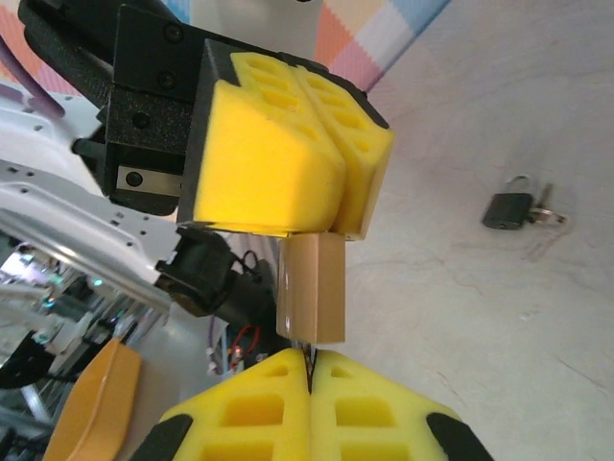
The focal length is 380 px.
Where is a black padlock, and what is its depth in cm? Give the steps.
Pixel: (508, 210)
Opposite edges: (495, 195), (529, 212)
Apparent size = √((529 − 495)² + (212 − 195)²) = 38 px
Physical size ≈ 3.1 cm
Depth = focal length × physical size / apparent size = 380 × 3.1 / 38 = 31.0 cm
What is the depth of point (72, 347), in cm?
119.1
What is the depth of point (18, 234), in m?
0.63
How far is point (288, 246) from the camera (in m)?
0.09
